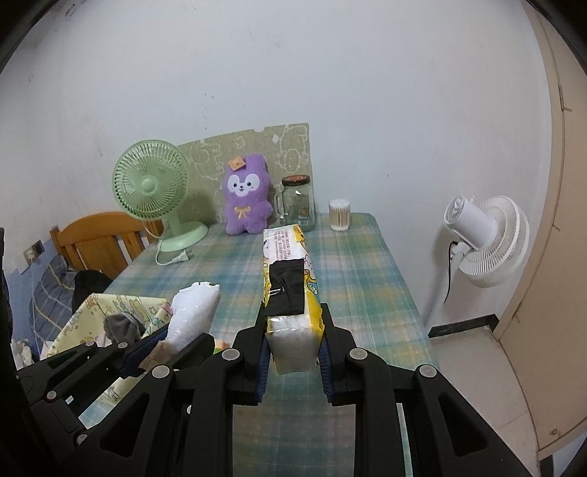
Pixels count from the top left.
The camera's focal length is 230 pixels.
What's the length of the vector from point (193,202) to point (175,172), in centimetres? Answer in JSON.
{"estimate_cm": 22.0}
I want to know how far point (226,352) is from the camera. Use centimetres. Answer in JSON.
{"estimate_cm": 7.5}
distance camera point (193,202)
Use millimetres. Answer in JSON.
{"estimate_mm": 707}
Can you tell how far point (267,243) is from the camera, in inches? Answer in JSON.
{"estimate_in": 5.0}
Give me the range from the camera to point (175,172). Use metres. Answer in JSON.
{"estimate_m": 0.495}
